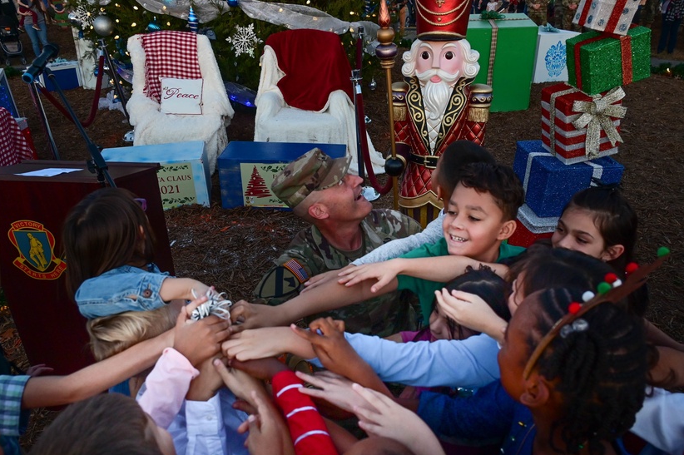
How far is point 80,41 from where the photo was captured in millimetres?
8597

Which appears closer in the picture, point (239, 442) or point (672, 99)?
point (239, 442)

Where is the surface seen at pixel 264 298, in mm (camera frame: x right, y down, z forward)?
(-337, 307, 2138)

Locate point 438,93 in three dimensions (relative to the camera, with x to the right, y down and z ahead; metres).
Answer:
(0.62, -0.86, 3.22)

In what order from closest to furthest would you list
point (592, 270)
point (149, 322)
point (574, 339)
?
point (574, 339) → point (592, 270) → point (149, 322)

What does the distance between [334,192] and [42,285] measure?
1.52 m

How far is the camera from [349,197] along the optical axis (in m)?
2.16

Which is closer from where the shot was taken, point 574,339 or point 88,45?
point 574,339

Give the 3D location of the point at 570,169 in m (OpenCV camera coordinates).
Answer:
(1.44, -0.37, 3.14)

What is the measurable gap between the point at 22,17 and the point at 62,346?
39.4 feet

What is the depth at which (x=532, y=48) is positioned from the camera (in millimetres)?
7037

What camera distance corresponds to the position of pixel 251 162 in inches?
183

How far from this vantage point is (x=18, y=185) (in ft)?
7.25

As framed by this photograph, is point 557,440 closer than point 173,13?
Yes

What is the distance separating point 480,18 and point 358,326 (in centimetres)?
642

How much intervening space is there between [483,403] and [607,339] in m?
0.49

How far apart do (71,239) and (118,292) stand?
0.83 ft

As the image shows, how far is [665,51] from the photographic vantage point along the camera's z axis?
406 inches

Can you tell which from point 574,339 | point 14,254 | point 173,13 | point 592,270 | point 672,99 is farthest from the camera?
point 672,99

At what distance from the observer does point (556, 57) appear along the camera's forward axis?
8.05 meters

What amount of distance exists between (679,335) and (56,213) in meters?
3.69

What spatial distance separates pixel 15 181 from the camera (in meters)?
2.20

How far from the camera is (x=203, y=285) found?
1613mm
